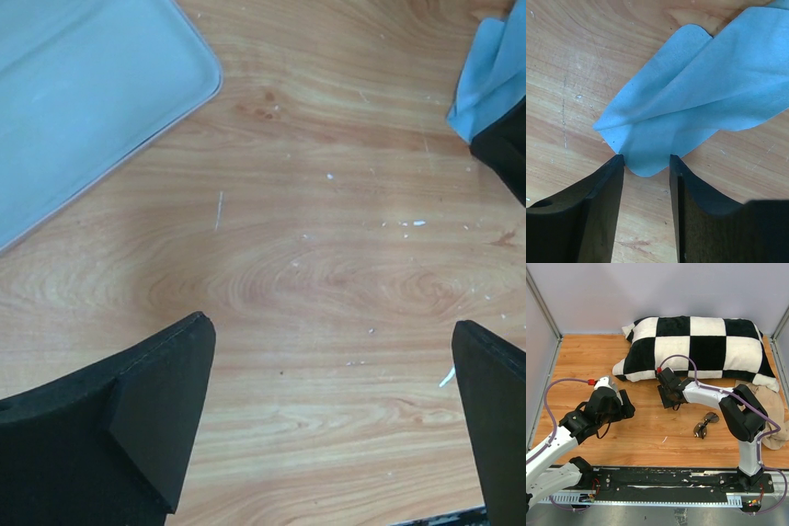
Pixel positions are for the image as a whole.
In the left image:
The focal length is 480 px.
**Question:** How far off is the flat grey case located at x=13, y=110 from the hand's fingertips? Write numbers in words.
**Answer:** eight inches

